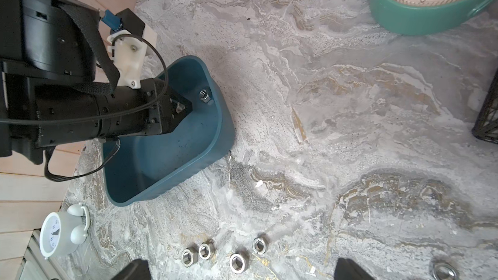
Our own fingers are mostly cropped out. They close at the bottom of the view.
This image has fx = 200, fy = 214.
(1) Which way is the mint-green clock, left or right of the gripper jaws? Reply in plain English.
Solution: Easy: right.
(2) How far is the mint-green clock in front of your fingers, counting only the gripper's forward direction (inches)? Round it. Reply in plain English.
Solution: 8 inches along the approach axis.
